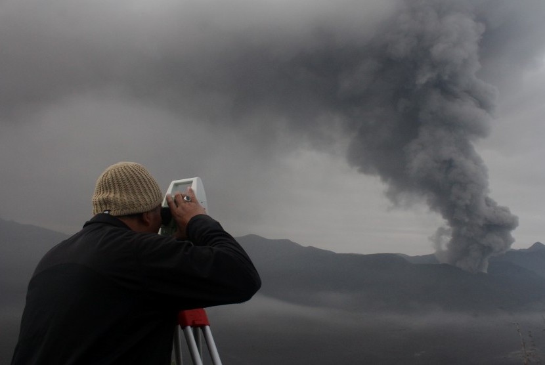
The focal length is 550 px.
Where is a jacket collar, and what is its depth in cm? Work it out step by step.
Location: (106, 220)
Edge pixels: (85, 222), (128, 226)
Span in the image = sqrt((128 - 85)^2 + (226 - 222)^2) = 43 px
Actual span: about 13.3 cm
Distance = focal length * actual span / span in the image = 550 * 13.3 / 43 = 170.1 cm
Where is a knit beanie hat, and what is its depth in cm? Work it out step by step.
Location: (125, 190)
Edge pixels: (92, 194), (158, 186)
Span in the image = sqrt((158 - 92)^2 + (194 - 186)^2) = 66 px
Actual span: about 21.2 cm
Distance = focal length * actual span / span in the image = 550 * 21.2 / 66 = 176.7 cm
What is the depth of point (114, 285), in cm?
155.2
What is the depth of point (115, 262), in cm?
154.7
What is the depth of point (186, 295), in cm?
158.8
